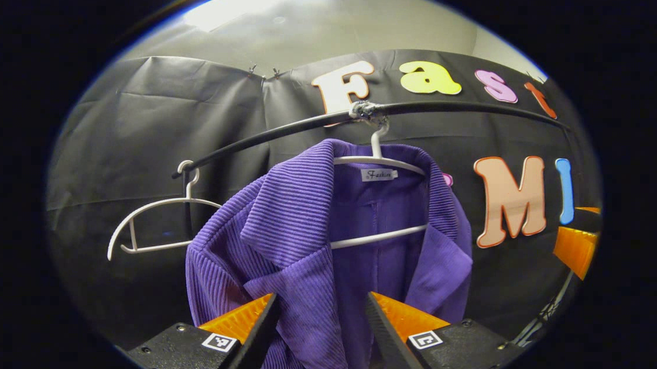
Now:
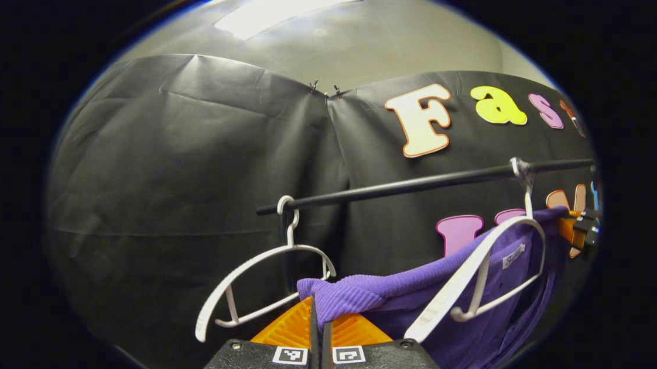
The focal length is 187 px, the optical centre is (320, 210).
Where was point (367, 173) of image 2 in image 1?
[288, 142]
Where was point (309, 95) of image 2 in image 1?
[245, 79]
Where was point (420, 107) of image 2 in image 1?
[342, 82]
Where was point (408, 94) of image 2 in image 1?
[334, 71]
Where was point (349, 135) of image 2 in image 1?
[276, 111]
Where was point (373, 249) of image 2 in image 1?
hidden
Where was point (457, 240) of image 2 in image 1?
hidden
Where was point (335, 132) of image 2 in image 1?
[264, 109]
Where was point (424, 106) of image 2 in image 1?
[346, 81]
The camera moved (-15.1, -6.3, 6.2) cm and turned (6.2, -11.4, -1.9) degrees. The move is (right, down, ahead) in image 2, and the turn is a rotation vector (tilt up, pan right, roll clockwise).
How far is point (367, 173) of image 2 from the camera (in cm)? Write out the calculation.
Match in image 1: (288, 142)
Lens distortion: too large to triangulate
Depth ≈ 63.9 cm
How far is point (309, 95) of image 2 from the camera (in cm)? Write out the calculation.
Match in image 1: (245, 79)
Lens distortion: too large to triangulate
Depth ≈ 70.2 cm
